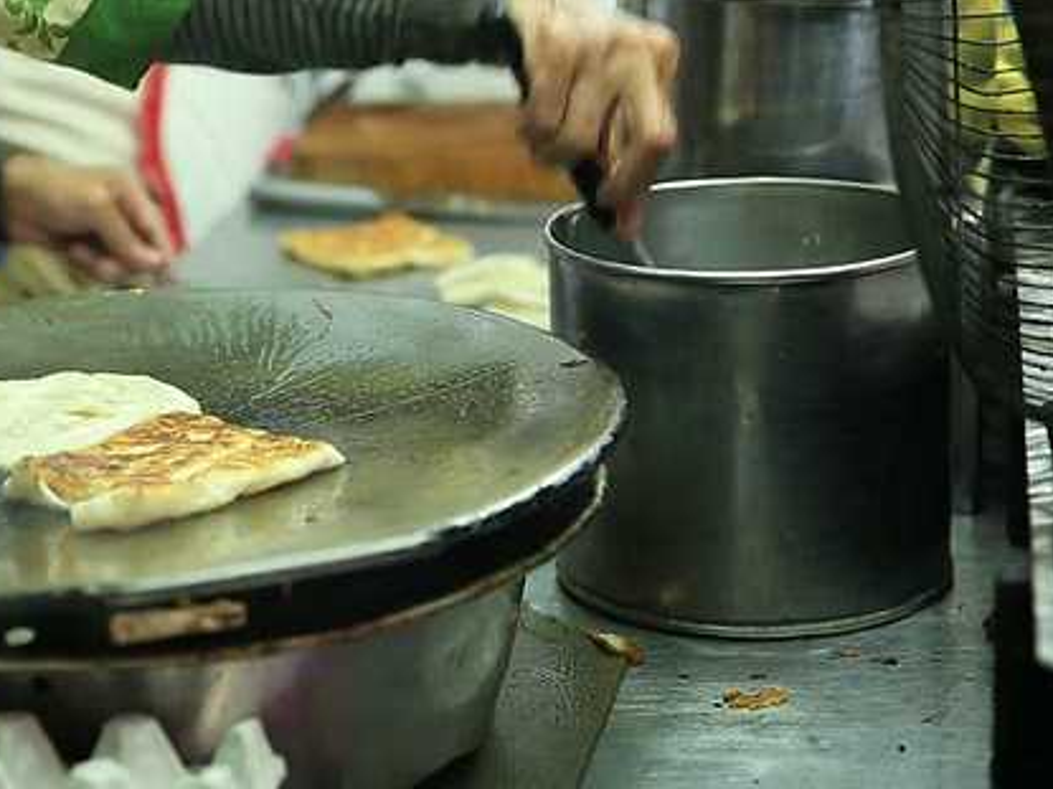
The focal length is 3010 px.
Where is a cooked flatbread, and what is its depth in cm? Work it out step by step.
Pixel: (166, 470)
Edges: (3, 493), (338, 450)
Size in pixels = sqrt((338 - 3)^2 + (493 - 450)^2) = 338 px
Physical size: about 17.4 cm
Distance from the camera = focal length * physical size / size in pixels = 3010 * 17.4 / 338 = 155.0 cm
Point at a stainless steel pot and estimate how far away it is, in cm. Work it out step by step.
Pixel: (765, 412)
Edges: (734, 183), (790, 635)
Size in pixels = sqrt((790 - 734)^2 + (635 - 183)^2) = 455 px
Physical size: about 28.0 cm
Distance from the camera = focal length * physical size / size in pixels = 3010 * 28.0 / 455 = 185.2 cm
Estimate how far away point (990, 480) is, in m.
2.073
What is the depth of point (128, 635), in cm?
142.3
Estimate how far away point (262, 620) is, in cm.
146.4
